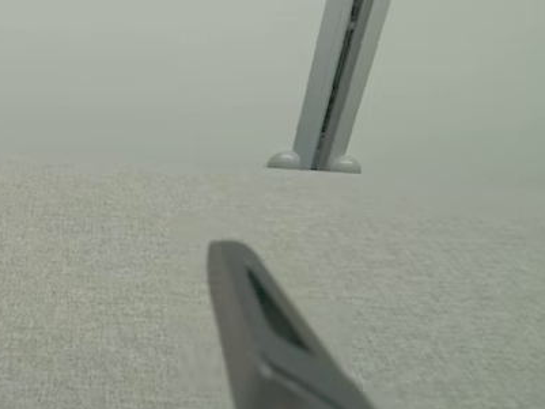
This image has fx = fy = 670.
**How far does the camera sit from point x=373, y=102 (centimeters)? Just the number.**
84.9

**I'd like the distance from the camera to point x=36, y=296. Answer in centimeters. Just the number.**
29.2

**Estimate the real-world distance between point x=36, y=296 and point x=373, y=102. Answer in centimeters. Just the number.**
62.1

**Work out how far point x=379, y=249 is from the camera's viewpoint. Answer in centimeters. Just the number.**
38.9

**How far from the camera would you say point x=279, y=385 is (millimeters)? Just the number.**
80

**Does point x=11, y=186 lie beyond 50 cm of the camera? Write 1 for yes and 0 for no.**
0

